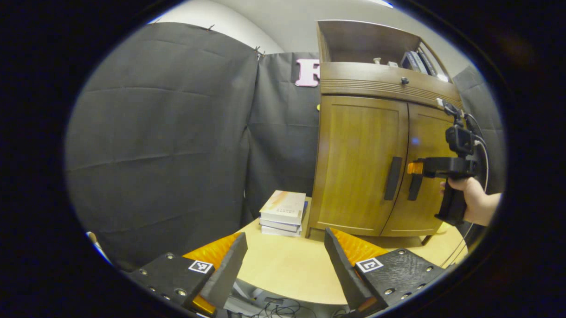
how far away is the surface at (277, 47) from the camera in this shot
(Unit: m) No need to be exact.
1.14 meters

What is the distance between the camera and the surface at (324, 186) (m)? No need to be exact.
0.50 meters

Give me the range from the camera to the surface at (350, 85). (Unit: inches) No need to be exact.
16 inches

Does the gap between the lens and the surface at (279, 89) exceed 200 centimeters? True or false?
false

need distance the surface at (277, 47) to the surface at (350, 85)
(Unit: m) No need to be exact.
1.32 meters

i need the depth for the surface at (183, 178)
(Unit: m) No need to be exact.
0.68 meters

